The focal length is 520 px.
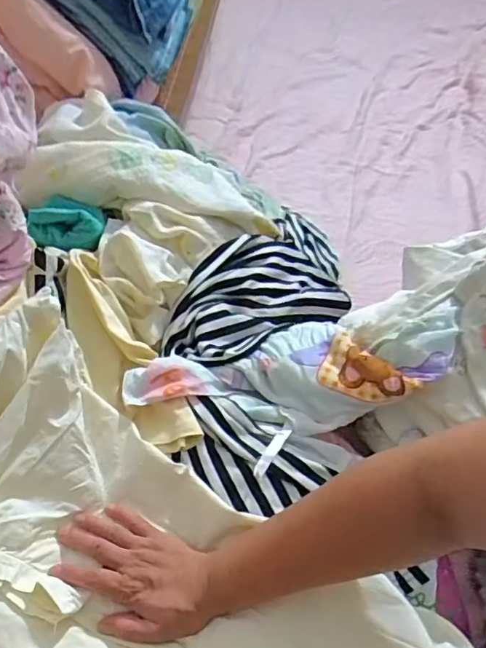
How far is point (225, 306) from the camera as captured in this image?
62.0 cm

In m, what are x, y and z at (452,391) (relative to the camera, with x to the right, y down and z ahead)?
(0.173, 0.070, 0.498)

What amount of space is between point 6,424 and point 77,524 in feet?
0.40

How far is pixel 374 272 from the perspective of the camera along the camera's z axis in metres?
0.82

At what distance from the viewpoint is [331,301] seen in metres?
0.70

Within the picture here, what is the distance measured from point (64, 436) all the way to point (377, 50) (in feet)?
3.44

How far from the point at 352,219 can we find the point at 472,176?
263 mm

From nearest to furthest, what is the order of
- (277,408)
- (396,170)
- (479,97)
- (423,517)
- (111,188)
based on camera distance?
(423,517), (277,408), (111,188), (396,170), (479,97)

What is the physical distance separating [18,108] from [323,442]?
42.7cm

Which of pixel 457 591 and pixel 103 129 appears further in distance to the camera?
pixel 103 129

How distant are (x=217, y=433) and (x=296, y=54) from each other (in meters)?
0.89

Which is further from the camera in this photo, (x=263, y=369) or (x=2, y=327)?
(x=263, y=369)

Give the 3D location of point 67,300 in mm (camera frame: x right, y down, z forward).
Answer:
(-189, -20, 547)

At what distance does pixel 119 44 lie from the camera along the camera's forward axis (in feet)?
2.46

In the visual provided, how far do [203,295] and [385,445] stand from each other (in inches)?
9.98

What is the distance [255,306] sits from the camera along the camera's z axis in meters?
0.64

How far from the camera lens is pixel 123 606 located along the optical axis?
0.41 meters

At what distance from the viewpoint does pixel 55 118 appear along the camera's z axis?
0.69 meters

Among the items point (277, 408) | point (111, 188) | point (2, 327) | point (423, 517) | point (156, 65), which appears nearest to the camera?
point (423, 517)

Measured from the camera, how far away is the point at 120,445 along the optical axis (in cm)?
49.8

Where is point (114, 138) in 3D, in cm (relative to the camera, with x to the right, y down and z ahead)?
(-16.2, -20.6, 67.4)

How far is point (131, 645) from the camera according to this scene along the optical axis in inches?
15.58

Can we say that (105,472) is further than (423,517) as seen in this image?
Yes
